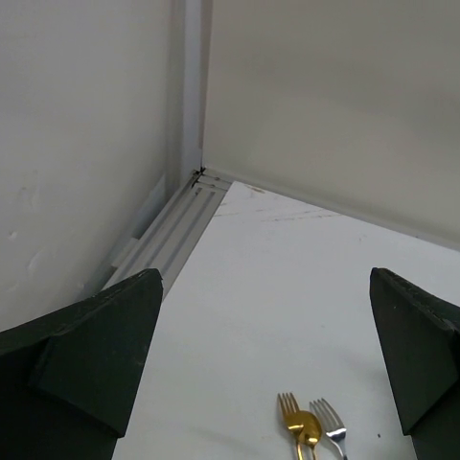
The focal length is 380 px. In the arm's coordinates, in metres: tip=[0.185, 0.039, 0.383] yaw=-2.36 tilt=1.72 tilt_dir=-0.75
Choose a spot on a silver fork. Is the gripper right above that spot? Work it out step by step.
Silver fork: pixel (331, 422)
Spot straight below the gripper: below the picture
Gap right in the picture ≈ 0.152 m
Gap up in the picture ≈ 0.094 m
Picture right, in the arm's axes = (cos(yaw), sin(yaw)) = (cos(-2.36), sin(-2.36)) = (-0.710, -0.704)
Picture up, in the arm's axes = (-sin(yaw), cos(yaw)) = (0.704, -0.710)
Move = gap right × picture right + gap up × picture up = 0.152 × (-0.710, -0.704) + 0.094 × (0.704, -0.710) = (-0.042, -0.174) m
Goal = tip + move = (0.185, 0.039) + (-0.042, -0.174) = (0.143, -0.135) m
Distance to move = √((-0.042)² + (-0.174)²) = 0.179 m
Lined up (within 0.02 m)? 0.179 ≥ 0.02, so no
